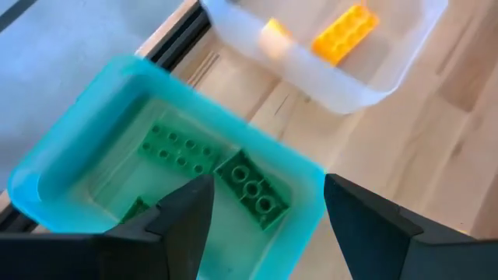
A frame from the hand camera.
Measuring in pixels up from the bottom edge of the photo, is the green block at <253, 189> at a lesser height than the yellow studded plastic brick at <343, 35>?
Yes
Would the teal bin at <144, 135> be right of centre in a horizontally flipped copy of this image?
Yes
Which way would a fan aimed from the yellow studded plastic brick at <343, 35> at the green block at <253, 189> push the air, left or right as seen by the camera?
Left
